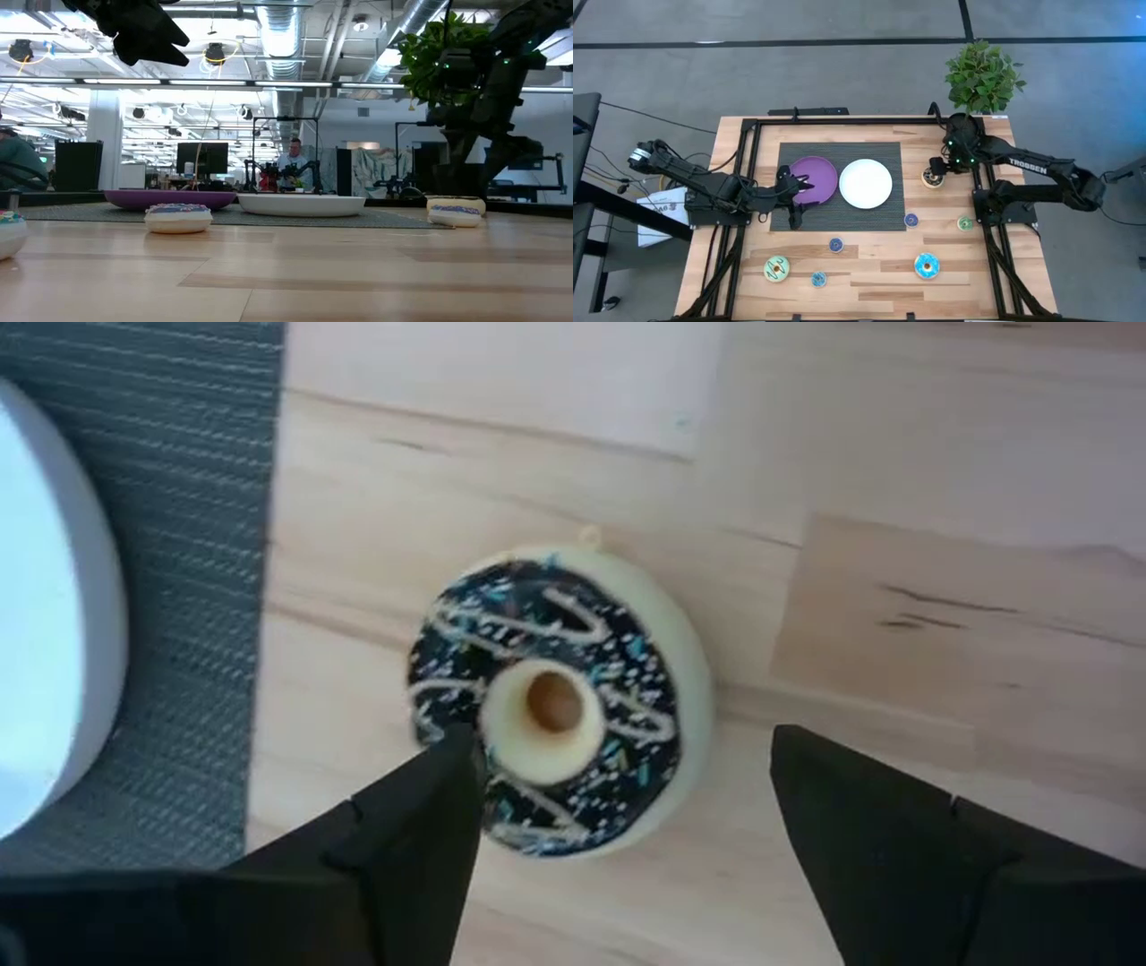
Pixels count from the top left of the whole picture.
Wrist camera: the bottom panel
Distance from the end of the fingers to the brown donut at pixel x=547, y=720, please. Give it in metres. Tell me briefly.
The separation between the fingertips and the brown donut at pixel x=547, y=720 measures 0.045 metres.

